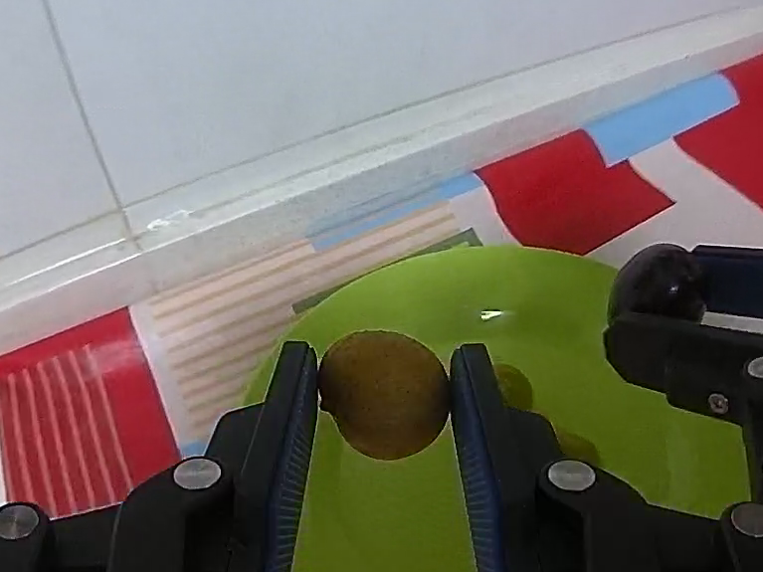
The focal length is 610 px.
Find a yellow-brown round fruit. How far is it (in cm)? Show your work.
Pixel: (381, 385)
Endpoints: (383, 331), (383, 459)
Size in pixels = 459 − 331 = 128 px
Real size ≈ 2.5 cm
Depth = focal length × real size / size in pixels = 610 × 2.5 / 128 = 11.9 cm
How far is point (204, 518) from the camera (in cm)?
7.1
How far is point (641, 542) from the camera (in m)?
0.062
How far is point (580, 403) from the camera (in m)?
0.242
